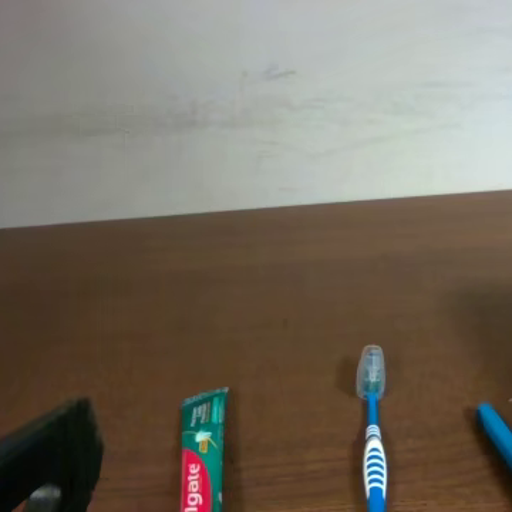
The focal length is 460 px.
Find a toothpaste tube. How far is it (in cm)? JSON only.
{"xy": [205, 406], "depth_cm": 31.1}
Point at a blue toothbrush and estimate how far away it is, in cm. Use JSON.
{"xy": [370, 374], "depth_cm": 31.9}
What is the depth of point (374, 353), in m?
0.332
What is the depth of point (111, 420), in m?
0.320
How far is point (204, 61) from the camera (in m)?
0.541
